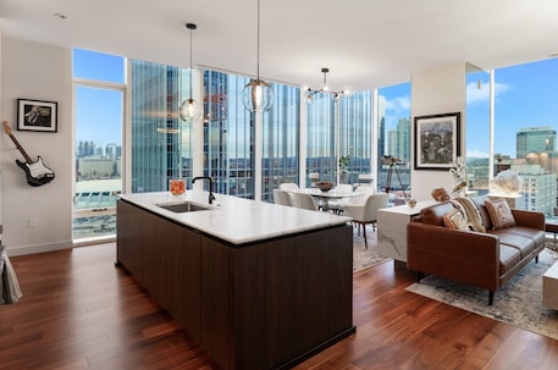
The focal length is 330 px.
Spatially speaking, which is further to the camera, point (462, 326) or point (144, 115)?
point (144, 115)

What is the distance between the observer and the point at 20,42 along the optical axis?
458 cm

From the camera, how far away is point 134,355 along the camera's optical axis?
2.44 metres

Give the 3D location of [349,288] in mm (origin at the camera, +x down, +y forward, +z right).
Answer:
(781, 2563, 548)

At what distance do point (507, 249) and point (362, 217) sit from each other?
7.02 feet

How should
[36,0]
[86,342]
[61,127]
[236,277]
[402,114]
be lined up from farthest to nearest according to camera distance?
1. [402,114]
2. [61,127]
3. [36,0]
4. [86,342]
5. [236,277]

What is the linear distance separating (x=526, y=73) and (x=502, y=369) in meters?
5.18

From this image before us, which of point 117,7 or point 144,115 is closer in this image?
point 117,7

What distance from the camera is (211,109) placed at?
239 inches

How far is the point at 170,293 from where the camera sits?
2.78 metres

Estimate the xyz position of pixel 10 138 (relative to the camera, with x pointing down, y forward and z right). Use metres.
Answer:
(-0.63, 4.63, -3.49)

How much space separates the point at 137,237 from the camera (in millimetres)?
3487

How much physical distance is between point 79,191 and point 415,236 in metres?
5.00

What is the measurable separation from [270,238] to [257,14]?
8.61 feet

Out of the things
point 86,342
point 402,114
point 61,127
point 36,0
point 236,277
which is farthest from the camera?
point 402,114

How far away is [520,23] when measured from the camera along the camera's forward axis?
355 centimetres

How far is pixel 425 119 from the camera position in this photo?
5.68 metres

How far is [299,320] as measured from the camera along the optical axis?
227 cm

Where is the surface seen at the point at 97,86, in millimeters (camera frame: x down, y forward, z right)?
(-1569, 5391, -2828)

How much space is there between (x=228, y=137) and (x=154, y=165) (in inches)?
55.0

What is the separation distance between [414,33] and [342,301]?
334 cm

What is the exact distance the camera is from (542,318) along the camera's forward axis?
2738 millimetres

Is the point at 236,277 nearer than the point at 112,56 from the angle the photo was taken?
Yes
